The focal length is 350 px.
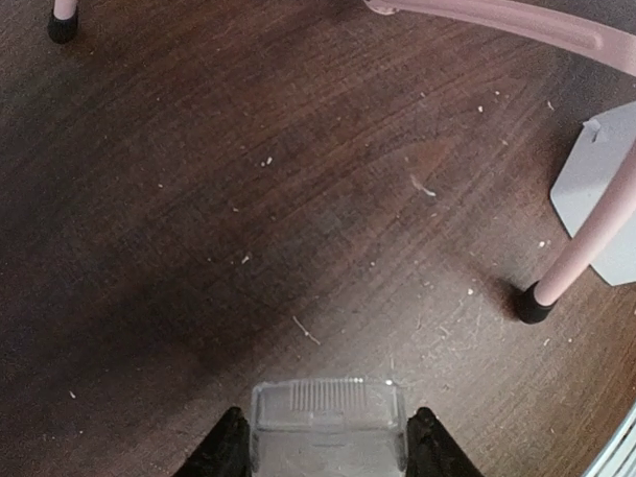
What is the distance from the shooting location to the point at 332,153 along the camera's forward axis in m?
0.173

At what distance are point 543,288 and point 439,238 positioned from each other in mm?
61

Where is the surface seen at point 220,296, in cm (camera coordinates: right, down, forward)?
(-4.5, 2.7, 15.9)

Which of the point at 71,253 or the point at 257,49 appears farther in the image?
the point at 257,49

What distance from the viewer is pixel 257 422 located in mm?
76

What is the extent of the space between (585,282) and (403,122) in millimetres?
163

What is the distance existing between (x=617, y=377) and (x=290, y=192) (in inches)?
10.92

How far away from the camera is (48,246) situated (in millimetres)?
148

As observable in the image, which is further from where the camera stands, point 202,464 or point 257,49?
point 257,49

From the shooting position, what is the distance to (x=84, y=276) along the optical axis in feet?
0.491

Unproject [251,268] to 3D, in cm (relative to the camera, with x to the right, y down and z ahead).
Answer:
(-3.1, 1.4, 16.2)

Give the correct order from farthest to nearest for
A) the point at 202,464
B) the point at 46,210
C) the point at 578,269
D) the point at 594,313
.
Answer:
the point at 594,313 → the point at 46,210 → the point at 578,269 → the point at 202,464

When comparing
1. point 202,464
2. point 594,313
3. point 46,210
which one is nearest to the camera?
point 202,464

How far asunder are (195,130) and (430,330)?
15.7 cm

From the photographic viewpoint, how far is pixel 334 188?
0.171m

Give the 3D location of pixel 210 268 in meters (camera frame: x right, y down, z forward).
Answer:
(-0.050, 0.014, 0.159)

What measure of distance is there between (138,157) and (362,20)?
5.94 inches

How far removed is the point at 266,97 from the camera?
0.172 metres

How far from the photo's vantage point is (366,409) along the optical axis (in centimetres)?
7.4

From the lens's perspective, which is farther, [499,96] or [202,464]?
[499,96]

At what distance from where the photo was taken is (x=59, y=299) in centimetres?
14.6

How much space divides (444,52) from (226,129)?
0.142m

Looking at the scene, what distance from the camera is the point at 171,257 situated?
157 millimetres
